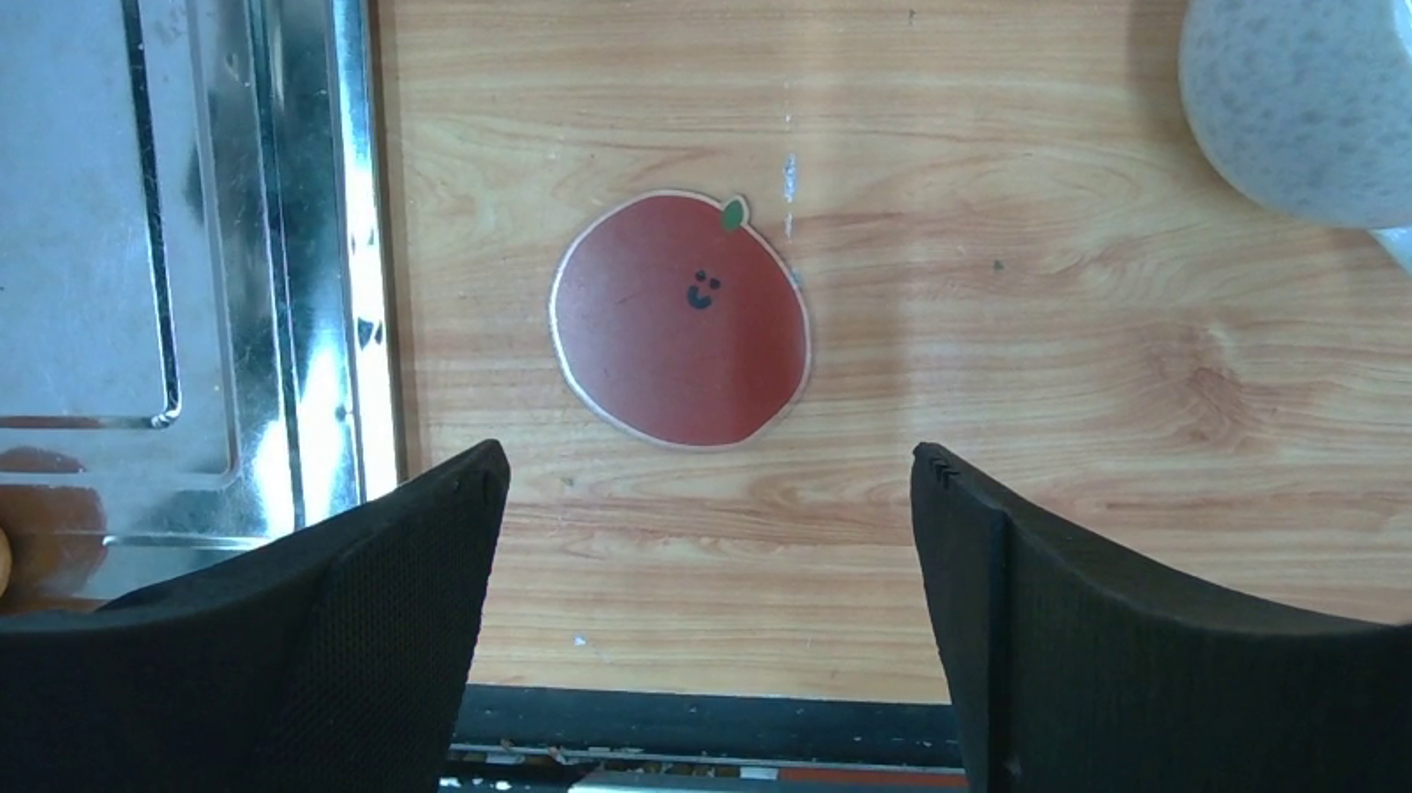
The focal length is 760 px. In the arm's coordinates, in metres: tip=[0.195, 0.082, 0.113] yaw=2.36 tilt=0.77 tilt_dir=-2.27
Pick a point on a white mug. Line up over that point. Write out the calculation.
White mug: pixel (1321, 88)
Going straight down, the gripper lands at: (747, 393)
Gap right in the image ≈ 0.129 m
Gap up in the image ≈ 0.079 m
Image right, in the arm's axes = (cos(yaw), sin(yaw)) = (cos(2.36), sin(2.36)) = (-0.710, 0.704)
Image up, in the arm's axes = (-sin(yaw), cos(yaw)) = (-0.704, -0.710)
Move = gap right × image right + gap up × image up = 0.129 × (-0.710, 0.704) + 0.079 × (-0.704, -0.710) = (-0.147, 0.035) m
New position = tip + move = (0.195, 0.082) + (-0.147, 0.035) = (0.048, 0.117) m
Distance to move = √((-0.147)² + 0.035²) = 0.151 m
Lined up before moving (within 0.02 m)? 0.151 ≥ 0.02, so no
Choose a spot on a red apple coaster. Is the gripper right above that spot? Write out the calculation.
Red apple coaster: pixel (681, 319)
Going straight down, the gripper lands at: (747, 393)
Gap right in the image ≈ -0.022 m
Gap up in the image ≈ 0.025 m
Image right, in the arm's axes = (cos(yaw), sin(yaw)) = (cos(2.36), sin(2.36)) = (-0.710, 0.704)
Image up, in the arm's axes = (-sin(yaw), cos(yaw)) = (-0.704, -0.710)
Move = gap right × image right + gap up × image up = -0.022 × (-0.710, 0.704) + 0.025 × (-0.704, -0.710) = (-0.002, -0.033) m
New position = tip + move = (0.195, 0.082) + (-0.002, -0.033) = (0.193, 0.049) m
Distance to move = √((-0.002)² + (-0.033)²) = 0.033 m
Lined up (within 0.02 m)? 0.033 ≥ 0.02, so no
